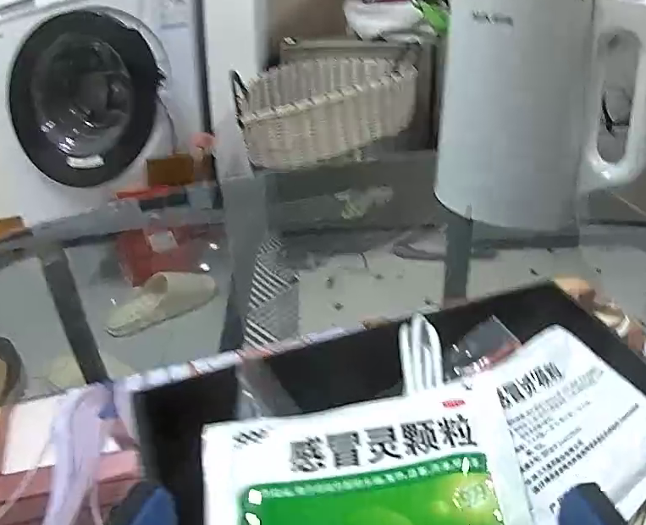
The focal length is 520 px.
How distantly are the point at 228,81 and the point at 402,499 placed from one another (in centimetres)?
131.8

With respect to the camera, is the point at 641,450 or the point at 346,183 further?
the point at 346,183

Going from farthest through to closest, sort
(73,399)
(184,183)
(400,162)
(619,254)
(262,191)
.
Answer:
(184,183)
(400,162)
(262,191)
(619,254)
(73,399)

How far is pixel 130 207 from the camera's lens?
519mm

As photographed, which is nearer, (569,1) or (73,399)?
(73,399)

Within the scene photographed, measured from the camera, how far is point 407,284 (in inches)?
14.66

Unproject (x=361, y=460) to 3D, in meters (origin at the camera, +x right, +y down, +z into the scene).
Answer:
(0.010, 0.052, 0.131)

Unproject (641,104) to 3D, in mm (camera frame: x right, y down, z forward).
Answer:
(252, -139, 353)

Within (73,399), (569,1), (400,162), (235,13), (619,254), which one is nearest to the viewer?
(73,399)

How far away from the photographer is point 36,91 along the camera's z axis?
1.201 meters

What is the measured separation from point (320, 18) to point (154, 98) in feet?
2.567

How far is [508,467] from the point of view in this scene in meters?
0.124

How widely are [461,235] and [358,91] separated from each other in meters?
0.738

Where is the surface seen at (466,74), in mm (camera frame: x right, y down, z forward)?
(115, -160, 403)

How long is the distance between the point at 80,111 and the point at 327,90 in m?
0.696

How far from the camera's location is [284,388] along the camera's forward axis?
17.5 cm

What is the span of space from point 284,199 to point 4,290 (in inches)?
11.52

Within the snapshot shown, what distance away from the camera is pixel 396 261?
400 mm

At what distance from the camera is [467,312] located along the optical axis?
0.196m

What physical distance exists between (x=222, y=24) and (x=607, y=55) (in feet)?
3.527

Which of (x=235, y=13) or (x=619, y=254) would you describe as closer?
(x=619, y=254)

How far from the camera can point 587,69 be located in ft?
1.195

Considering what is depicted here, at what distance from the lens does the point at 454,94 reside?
16.80 inches
